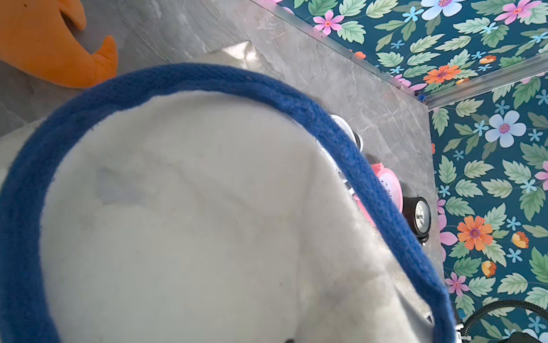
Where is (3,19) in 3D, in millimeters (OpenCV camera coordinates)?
(-198, -105, 251)

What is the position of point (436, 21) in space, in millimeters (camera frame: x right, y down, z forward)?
(325, -277, 569)

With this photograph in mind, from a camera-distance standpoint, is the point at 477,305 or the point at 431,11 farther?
the point at 477,305

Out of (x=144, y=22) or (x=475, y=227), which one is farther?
(x=475, y=227)

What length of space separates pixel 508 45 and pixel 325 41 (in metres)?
0.433

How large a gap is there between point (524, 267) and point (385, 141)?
468 millimetres

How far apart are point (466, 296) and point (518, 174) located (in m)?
0.344

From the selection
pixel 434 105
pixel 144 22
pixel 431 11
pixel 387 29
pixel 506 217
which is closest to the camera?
pixel 144 22

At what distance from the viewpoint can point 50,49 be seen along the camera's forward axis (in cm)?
27.2

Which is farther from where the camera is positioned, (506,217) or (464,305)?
(464,305)

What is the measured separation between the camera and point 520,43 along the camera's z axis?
63.0 centimetres

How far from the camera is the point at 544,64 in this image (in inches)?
25.85

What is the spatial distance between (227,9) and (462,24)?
18.61 inches

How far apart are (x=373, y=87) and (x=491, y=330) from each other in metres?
0.676

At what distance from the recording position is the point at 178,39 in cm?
39.1

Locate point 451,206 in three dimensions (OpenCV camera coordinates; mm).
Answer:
(526, 99, 822)

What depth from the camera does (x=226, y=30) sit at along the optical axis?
0.438 m

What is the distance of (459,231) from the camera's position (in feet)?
2.622

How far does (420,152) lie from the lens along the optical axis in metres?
0.764

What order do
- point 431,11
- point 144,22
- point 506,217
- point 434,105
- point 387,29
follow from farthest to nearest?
point 434,105
point 506,217
point 387,29
point 431,11
point 144,22

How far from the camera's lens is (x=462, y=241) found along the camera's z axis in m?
0.792

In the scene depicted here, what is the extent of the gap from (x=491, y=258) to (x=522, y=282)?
0.084 m

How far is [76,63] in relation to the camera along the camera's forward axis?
0.290 metres
